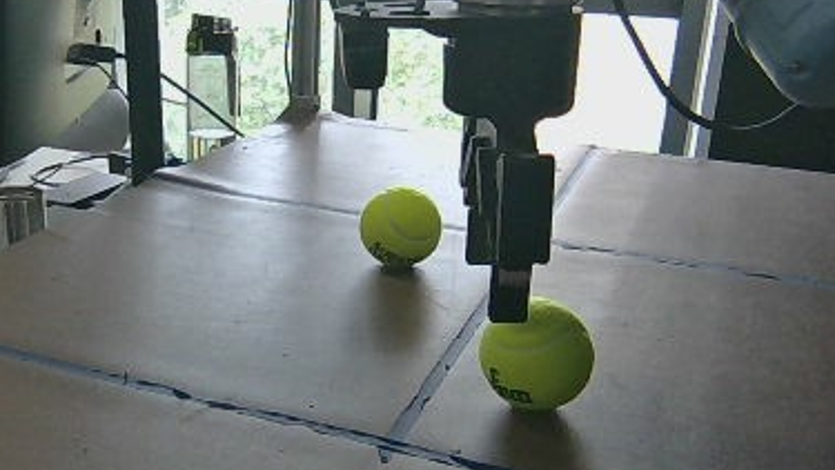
Operator: Hey, how wide's the ball near (537, 364)?
Robot: 0.064 meters
Operator: Let me know the depth of the ball near (537, 364).
Robot: 0.599 meters
